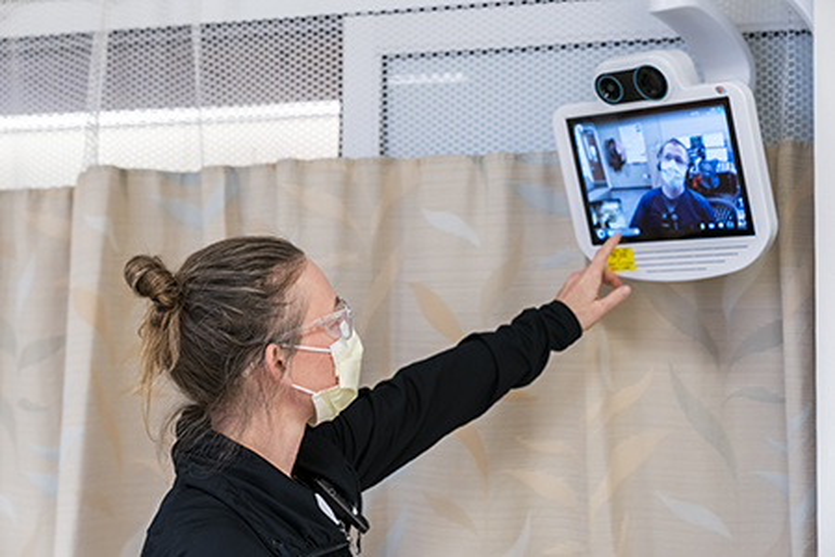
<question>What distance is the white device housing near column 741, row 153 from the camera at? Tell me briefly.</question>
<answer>Approximately 1.99 m.</answer>
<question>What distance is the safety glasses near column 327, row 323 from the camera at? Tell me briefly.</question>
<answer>Approximately 1.91 m.</answer>
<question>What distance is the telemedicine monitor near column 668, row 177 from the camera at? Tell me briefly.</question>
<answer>Approximately 2.07 m.</answer>
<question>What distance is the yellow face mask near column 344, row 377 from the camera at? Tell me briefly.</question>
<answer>Approximately 1.92 m.</answer>
